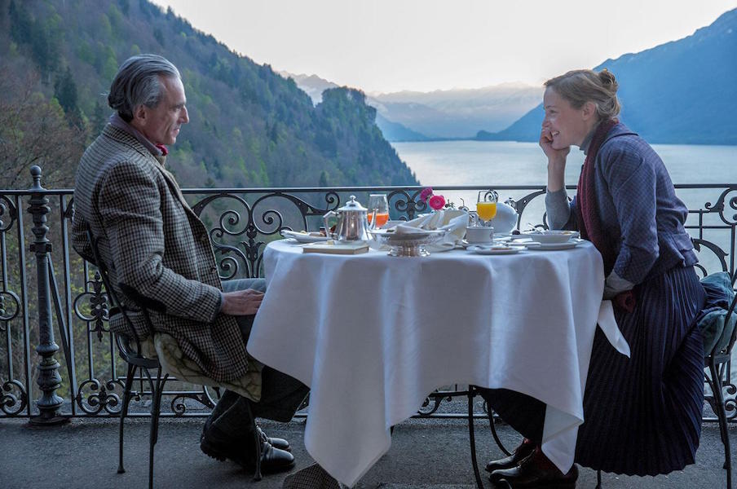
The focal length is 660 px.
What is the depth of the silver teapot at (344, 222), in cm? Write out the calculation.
Edges: (323, 218), (367, 218)
Actual size ≈ 13.4 cm
Size in pixels = 367 − 323 = 44 px
Depth = focal length × actual size / size in pixels = 660 × 13.4 / 44 = 201.0 cm
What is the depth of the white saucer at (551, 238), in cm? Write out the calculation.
Edges: (526, 236), (578, 233)
Actual size ≈ 15.7 cm
Size in pixels = √((578 − 526)² + (236 − 233)²) = 52 px
Depth = focal length × actual size / size in pixels = 660 × 15.7 / 52 = 199.3 cm
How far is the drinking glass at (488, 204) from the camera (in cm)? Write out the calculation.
Edges: (488, 190), (485, 223)
Actual size ≈ 11.4 cm
Size in pixels = √((488 − 485)² + (223 − 190)²) = 33 px
Depth = focal length × actual size / size in pixels = 660 × 11.4 / 33 = 228.0 cm
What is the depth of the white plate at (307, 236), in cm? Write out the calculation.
Edges: (280, 235), (329, 239)
Actual size ≈ 15.8 cm
Size in pixels = √((329 − 280)² + (239 − 235)²) = 49 px
Depth = focal length × actual size / size in pixels = 660 × 15.8 / 49 = 212.8 cm
